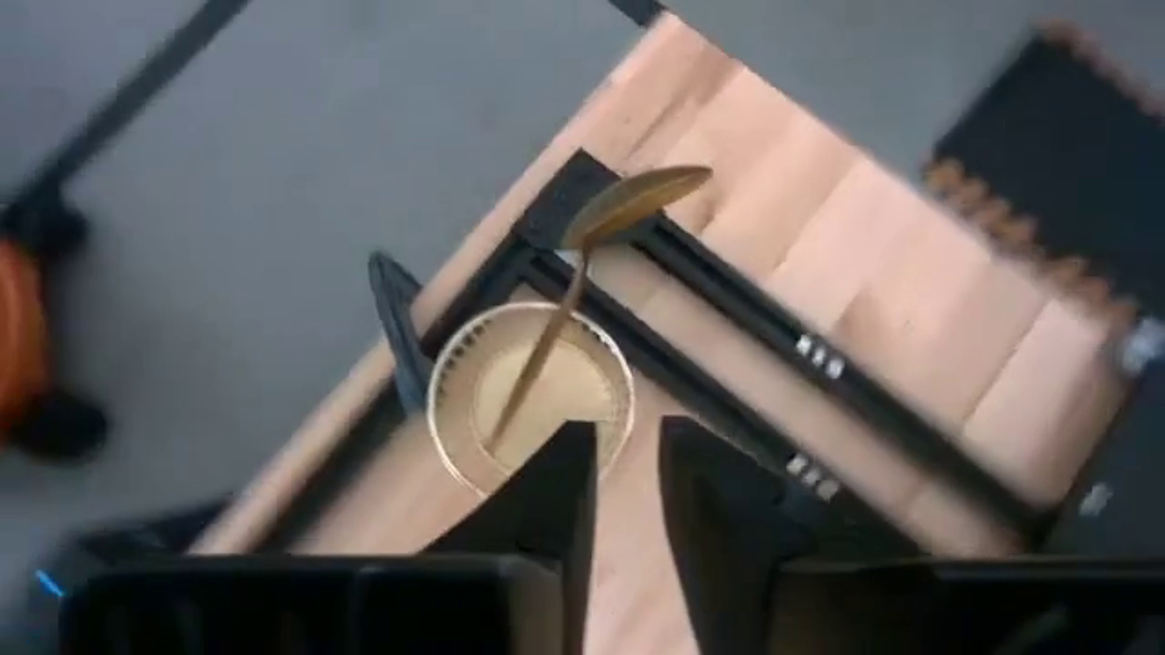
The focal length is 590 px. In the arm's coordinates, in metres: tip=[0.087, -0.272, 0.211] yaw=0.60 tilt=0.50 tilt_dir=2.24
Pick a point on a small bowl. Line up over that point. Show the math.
Small bowl: at (579, 392)
Going straight down, the gripper lands at: (611, 419)
Offset right in the picture ~ -0.017 m
Offset up in the picture ~ 0.015 m
Picture right, in the arm's axes = (cos(yaw), sin(yaw)) = (cos(0.60), sin(0.60)) = (0.825, 0.565)
Picture up, in the arm's axes = (-sin(yaw), cos(yaw)) = (-0.565, 0.825)
Move = offset right * picture right + offset up * picture up = -0.017 * (0.825, 0.565) + 0.015 * (-0.565, 0.825) = (-0.022, 0.003) m
Target = tip + move = (0.087, -0.272) + (-0.022, 0.003) = (0.065, -0.269) m
Length of the move = sqrt((-0.022)**2 + 0.003**2) = 0.022 m
Lined up to begin with (within 0.02 m)? 0.022 >= 0.02, so no
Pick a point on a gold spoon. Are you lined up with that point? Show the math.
Gold spoon: at (641, 193)
Going straight down, the gripper lands at: (611, 419)
Offset right in the picture ~ 0.006 m
Offset up in the picture ~ 0.069 m
Picture right, in the arm's axes = (cos(yaw), sin(yaw)) = (cos(0.60), sin(0.60)) = (0.825, 0.565)
Picture up, in the arm's axes = (-sin(yaw), cos(yaw)) = (-0.565, 0.825)
Move = offset right * picture right + offset up * picture up = 0.006 * (0.825, 0.565) + 0.069 * (-0.565, 0.825) = (-0.034, 0.060) m
Target = tip + move = (0.087, -0.272) + (-0.034, 0.060) = (0.053, -0.212) m
Length of the move = sqrt((-0.034)**2 + 0.060**2) = 0.069 m
Lined up (within 0.02 m)? 0.069 >= 0.02, so no
